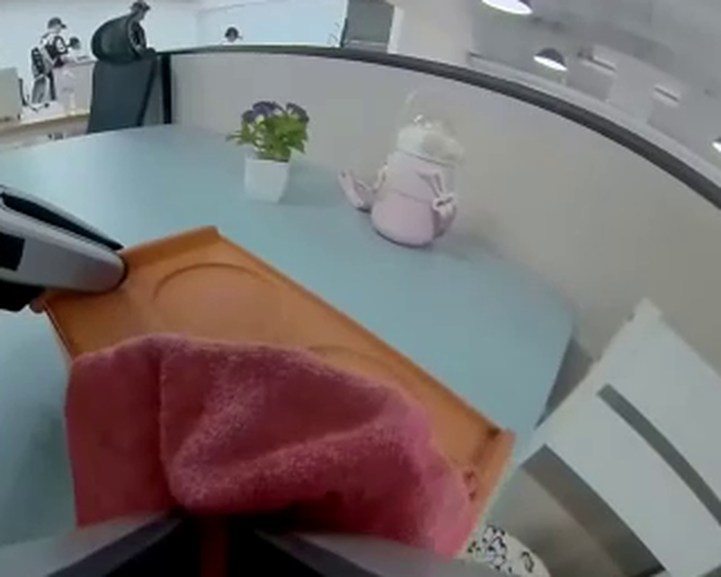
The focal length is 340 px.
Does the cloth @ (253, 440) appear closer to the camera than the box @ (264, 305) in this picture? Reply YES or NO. YES
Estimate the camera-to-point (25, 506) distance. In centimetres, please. roughly 9.9 cm
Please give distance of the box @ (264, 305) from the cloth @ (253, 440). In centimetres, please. roughly 11.4 cm
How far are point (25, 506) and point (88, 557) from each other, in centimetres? roughly 15.3 cm
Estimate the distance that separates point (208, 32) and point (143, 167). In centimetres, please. roughly 596.8 cm
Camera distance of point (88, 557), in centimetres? roughly 4.0 cm
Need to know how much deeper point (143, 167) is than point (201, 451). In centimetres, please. roughly 47.6 cm
